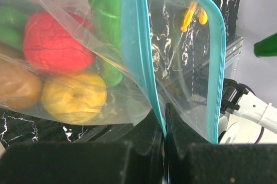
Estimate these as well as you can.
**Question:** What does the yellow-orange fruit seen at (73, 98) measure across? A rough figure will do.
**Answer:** 7 cm.

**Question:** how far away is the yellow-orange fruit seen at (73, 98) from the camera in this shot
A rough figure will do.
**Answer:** 23 cm.

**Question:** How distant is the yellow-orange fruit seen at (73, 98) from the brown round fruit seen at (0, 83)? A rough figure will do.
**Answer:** 7 cm.

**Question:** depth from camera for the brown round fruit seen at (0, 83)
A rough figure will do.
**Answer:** 21 cm.

